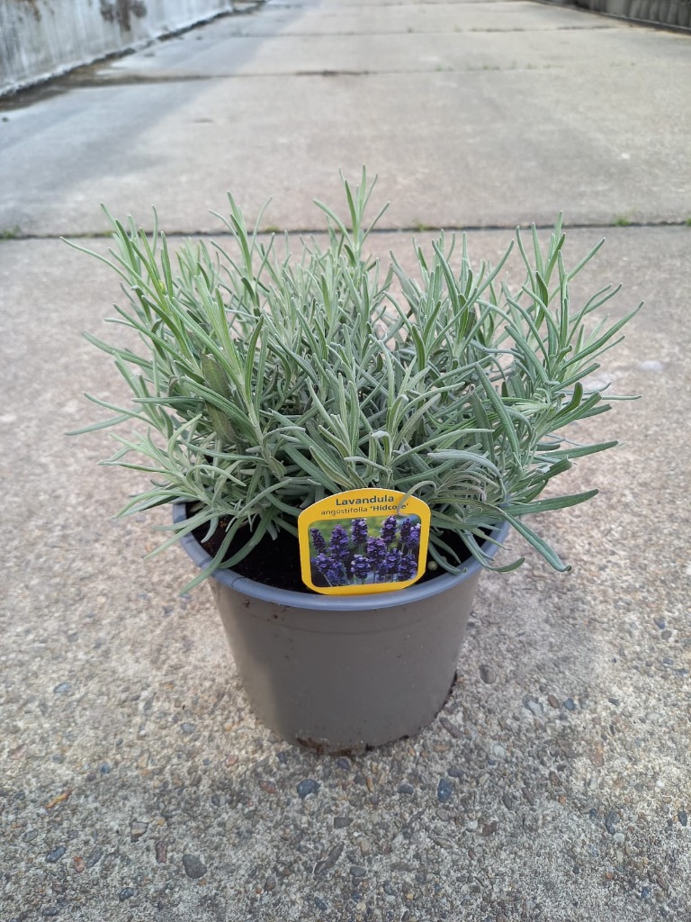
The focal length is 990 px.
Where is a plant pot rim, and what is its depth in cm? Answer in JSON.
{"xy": [324, 600], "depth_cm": 55.9}
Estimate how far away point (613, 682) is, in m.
0.716
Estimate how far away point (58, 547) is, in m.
0.844
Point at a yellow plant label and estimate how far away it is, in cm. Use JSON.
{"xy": [363, 542], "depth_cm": 54.9}
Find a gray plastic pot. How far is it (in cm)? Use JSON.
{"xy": [345, 653], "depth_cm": 60.6}
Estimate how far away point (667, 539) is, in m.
0.837
